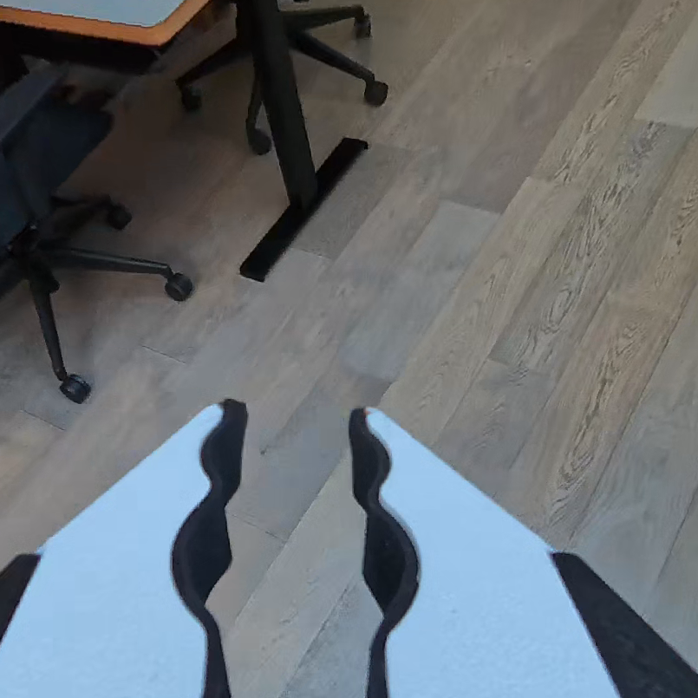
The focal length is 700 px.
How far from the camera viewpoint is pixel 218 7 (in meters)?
2.801

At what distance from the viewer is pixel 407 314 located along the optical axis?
5.827ft

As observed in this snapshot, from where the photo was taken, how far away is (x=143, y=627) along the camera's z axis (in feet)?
0.251

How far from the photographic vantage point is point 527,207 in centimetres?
196.3

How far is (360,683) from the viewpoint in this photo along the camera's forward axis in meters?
1.187

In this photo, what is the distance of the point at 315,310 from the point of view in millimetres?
1827
